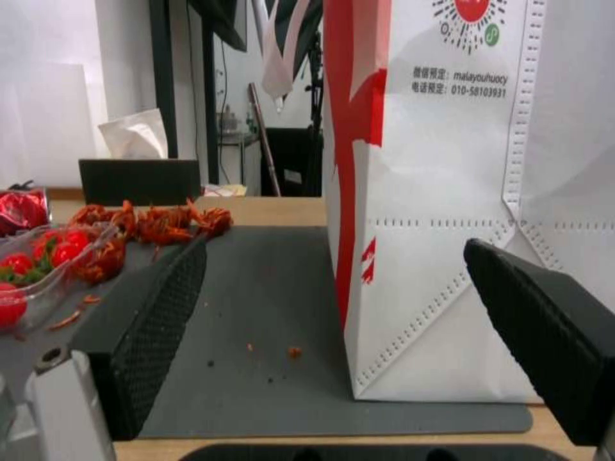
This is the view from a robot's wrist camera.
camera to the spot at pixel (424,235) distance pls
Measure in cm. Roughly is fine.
18 centimetres.
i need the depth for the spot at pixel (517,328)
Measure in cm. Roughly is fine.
9 centimetres.
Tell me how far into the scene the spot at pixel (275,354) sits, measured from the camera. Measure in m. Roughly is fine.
0.26 metres.
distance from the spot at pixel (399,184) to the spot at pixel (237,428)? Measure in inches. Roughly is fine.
6 inches.
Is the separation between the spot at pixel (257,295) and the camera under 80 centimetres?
Yes.
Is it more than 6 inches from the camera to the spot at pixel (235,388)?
Yes.
